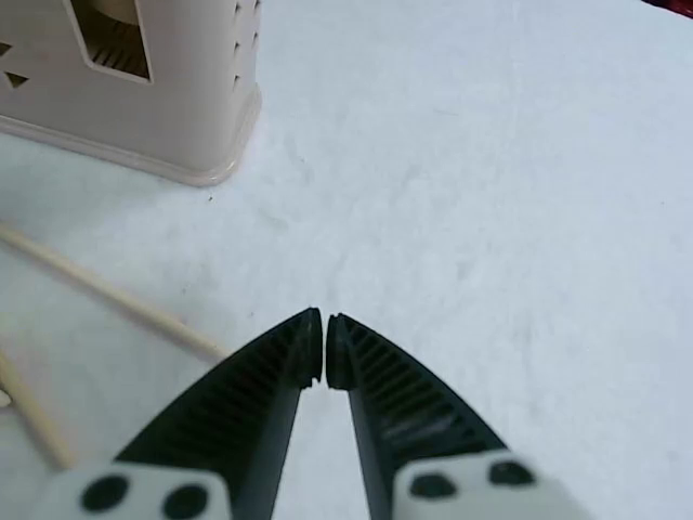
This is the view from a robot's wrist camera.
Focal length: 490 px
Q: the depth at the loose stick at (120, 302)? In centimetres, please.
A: Around 20.0 centimetres.
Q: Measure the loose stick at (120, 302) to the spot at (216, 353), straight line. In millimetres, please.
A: Around 44 millimetres.
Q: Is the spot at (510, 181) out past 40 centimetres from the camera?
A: No.
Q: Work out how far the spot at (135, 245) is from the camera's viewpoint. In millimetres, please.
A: Around 211 millimetres.
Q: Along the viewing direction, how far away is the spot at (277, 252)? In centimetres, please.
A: Around 22.4 centimetres.
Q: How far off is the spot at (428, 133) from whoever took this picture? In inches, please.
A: Around 10.9 inches.
